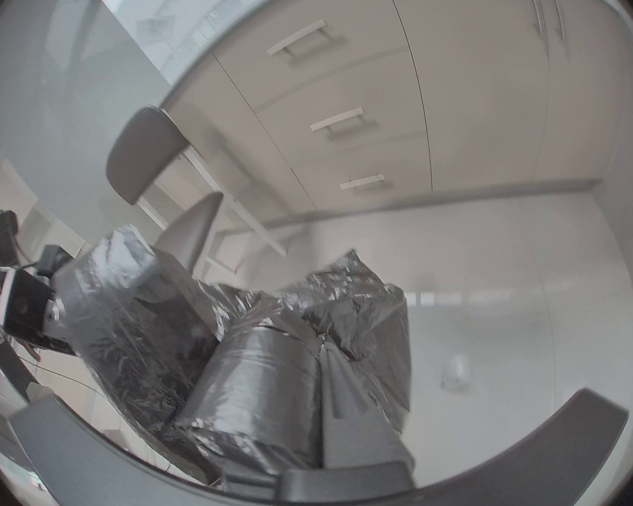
**Question:** Could you check which is nearer to the camera, point 447,240 or point 149,149?
A) point 447,240
B) point 149,149
**Answer:** B)

**Question:** Point 334,119 — depth?
A) 18in
B) 5in
C) 10in
D) 3in
**Answer:** A)

**Question:** Find the real distance, not the image one, between point 340,193 and point 309,192.
A) 5in
B) 8in
C) 3in
**Answer:** A)

**Question:** How much distance separates the camera from point 340,193?
A) 15in
B) 27in
C) 8in
D) 51in
**Answer:** B)

**Question:** depth of point 383,201
A) 30in
B) 21in
**Answer:** A)

